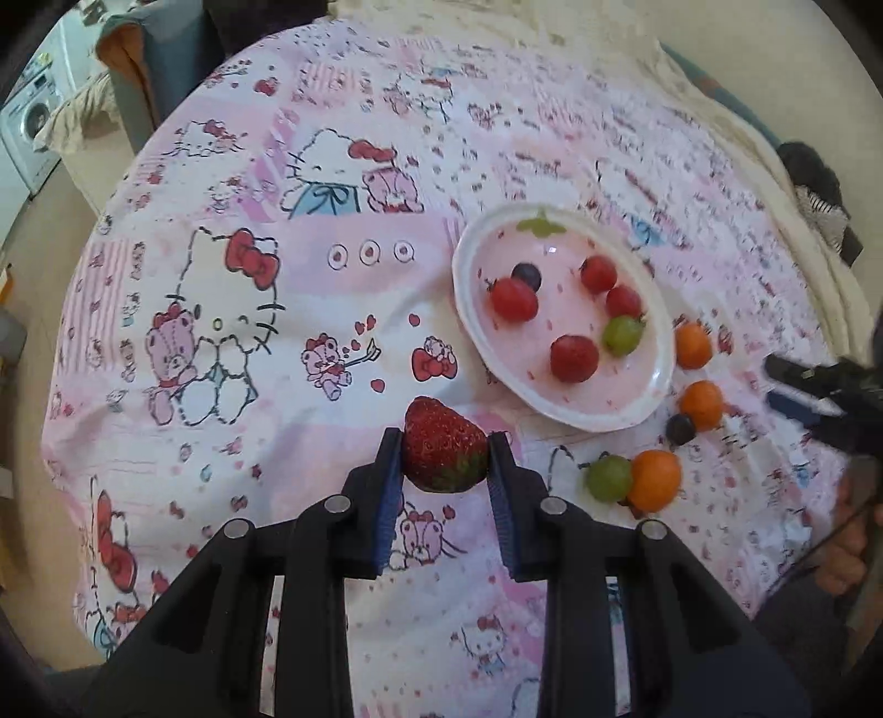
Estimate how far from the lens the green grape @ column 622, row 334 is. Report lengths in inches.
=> 9.3
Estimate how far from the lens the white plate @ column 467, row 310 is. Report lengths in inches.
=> 8.2
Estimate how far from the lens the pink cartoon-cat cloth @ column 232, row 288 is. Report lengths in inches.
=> 7.2
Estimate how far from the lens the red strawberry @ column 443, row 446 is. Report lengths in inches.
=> 4.2
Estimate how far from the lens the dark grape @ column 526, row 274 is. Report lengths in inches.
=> 9.5
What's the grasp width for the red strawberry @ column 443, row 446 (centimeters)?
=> 2.9
